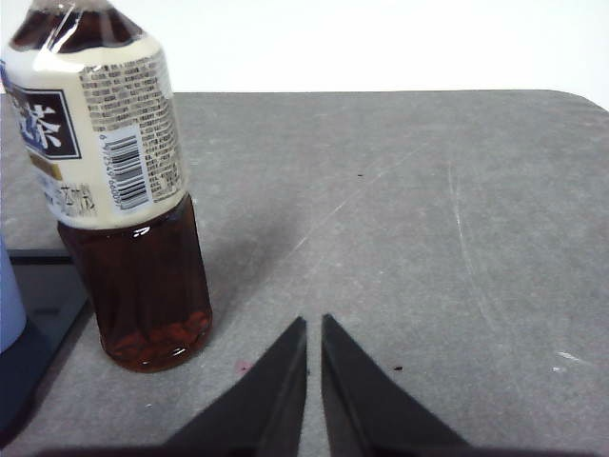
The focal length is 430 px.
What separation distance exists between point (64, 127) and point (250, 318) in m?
0.163

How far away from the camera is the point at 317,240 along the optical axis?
13.92 inches

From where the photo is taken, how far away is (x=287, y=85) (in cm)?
67.9

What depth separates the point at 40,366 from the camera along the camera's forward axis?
240 millimetres

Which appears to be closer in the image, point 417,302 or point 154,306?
point 154,306

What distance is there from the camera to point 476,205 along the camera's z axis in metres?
0.401

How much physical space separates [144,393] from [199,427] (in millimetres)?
189

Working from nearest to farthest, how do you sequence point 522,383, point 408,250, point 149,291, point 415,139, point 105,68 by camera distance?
point 105,68 < point 149,291 < point 522,383 < point 408,250 < point 415,139

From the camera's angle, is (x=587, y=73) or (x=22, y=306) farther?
(x=587, y=73)

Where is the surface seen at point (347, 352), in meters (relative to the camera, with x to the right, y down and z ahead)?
(0.008, 0.028, 0.096)

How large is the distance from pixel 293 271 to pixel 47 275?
0.583 ft

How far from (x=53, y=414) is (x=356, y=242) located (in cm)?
23.0

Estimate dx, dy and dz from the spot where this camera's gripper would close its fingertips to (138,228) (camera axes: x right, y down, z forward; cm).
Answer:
(-8.1, -2.9, 7.4)

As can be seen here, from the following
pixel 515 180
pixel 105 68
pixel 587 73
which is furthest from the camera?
pixel 587 73

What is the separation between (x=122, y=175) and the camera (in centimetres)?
18.0

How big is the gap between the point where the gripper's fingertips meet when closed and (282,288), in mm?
185

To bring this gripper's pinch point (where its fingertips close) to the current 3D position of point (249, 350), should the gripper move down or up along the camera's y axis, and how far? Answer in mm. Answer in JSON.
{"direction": "down", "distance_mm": 45}

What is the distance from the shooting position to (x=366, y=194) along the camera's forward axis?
1.367 ft

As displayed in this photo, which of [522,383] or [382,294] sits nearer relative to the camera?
[522,383]

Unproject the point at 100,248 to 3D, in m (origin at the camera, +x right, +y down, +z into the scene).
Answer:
(-0.097, 0.010, 0.197)

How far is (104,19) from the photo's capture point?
0.538 ft

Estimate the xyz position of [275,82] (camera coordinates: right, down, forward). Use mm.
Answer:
(-58, -228, 676)

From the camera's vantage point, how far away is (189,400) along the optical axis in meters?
0.232

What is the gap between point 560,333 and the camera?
0.273 meters

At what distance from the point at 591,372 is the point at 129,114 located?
0.910 feet

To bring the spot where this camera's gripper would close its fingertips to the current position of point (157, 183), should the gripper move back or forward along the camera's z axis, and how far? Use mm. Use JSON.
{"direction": "forward", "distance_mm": 70}

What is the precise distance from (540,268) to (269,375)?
30.0 cm
